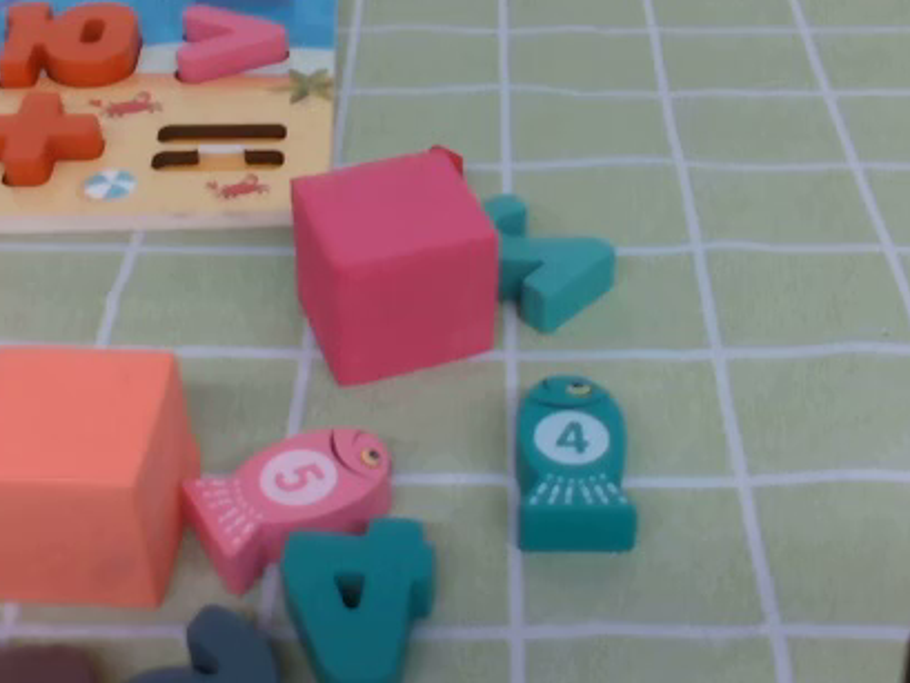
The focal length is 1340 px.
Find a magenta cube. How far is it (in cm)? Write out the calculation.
Location: (394, 239)
Edges: (374, 163), (421, 367)
Size in the image = sqrt((421 - 374)^2 + (367 - 163)^2) = 209 px
True size: about 4.8 cm
Distance from the camera = focal length * true size / size in the image = 1340 * 4.8 / 209 = 30.8 cm
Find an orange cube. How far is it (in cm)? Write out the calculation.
Location: (63, 466)
Edges: (62, 604), (75, 348)
Size in the image = sqrt((75 - 62)^2 + (604 - 348)^2) = 256 px
True size: about 4.9 cm
Distance from the camera = focal length * true size / size in the image = 1340 * 4.9 / 256 = 25.6 cm
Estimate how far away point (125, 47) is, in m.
0.398
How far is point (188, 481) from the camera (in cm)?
26.9
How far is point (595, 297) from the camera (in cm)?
33.0
